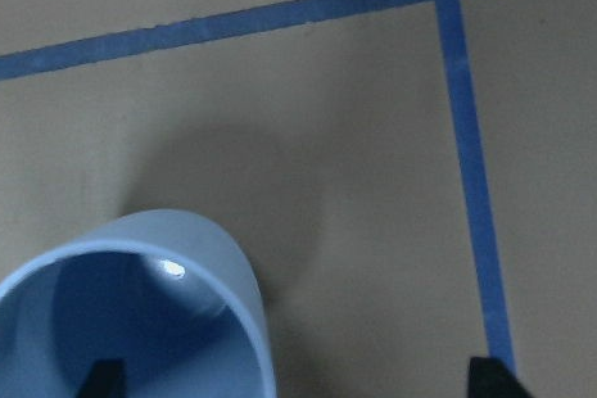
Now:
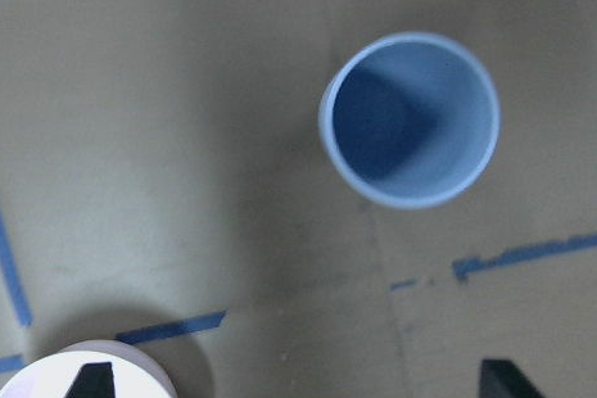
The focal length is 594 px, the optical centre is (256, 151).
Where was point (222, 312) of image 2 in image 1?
out of view
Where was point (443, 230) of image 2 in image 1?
out of view
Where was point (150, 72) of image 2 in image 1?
out of view
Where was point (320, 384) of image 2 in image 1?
out of view
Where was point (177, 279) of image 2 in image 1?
out of view
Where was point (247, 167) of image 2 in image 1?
out of view
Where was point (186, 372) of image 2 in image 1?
out of view
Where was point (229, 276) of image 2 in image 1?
out of view
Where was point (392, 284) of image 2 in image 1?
out of view
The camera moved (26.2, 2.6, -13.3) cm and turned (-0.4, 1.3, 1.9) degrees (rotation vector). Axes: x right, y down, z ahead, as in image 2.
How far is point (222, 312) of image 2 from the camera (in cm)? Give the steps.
Same point in image 1: out of view, so can't triangulate
Depth ≈ 38.7 cm
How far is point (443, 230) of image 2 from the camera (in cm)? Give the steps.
Same point in image 1: out of view, so can't triangulate
Depth ≈ 38.0 cm
